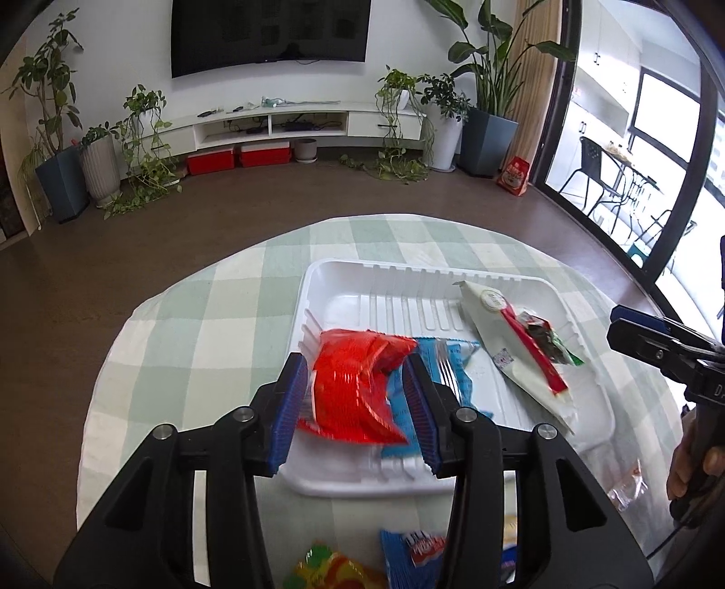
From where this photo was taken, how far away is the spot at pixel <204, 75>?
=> Around 124.9 centimetres.
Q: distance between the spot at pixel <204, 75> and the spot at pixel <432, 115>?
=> The distance is about 159.2 centimetres.
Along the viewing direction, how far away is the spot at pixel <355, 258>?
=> Depth: 31.8 centimetres.
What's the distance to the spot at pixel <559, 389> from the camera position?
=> I'd say 17.5 centimetres.
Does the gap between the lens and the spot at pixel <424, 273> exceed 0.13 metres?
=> yes
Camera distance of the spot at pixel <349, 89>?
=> Approximately 161.3 centimetres.
